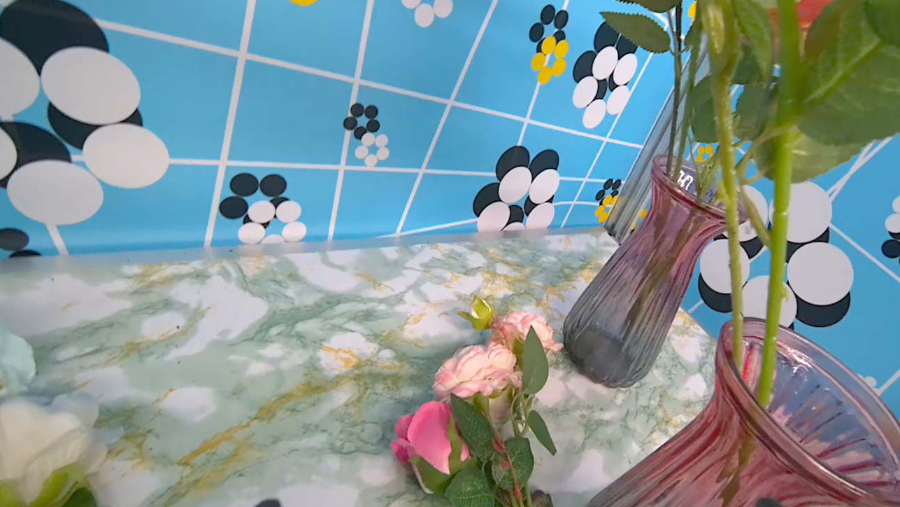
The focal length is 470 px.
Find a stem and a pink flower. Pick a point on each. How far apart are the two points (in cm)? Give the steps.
Stem: at (790, 33), depth ≈ 13.2 cm
Pink flower: at (482, 368), depth ≈ 39.0 cm
Offset across the image ≈ 17.6 cm
Depth offset = 39.0 - 13.2 = 25.8 cm
Straight-line distance = √(offset across the image² + depth offset²) = √(17.6² + 25.8²) = 31.2 cm
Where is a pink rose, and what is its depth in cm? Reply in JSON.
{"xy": [510, 328], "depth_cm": 44.4}
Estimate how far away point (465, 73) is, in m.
0.535
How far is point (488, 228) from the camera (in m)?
0.712
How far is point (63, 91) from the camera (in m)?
0.354
